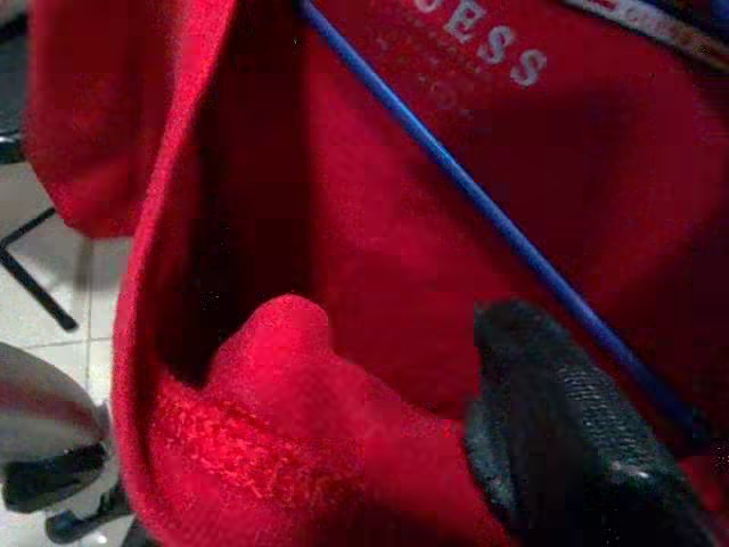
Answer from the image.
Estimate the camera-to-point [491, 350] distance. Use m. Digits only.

0.082

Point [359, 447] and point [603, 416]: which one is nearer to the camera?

point [603, 416]

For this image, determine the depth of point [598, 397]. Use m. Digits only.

0.063

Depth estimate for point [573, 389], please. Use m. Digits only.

0.065

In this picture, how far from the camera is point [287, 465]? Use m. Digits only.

0.073

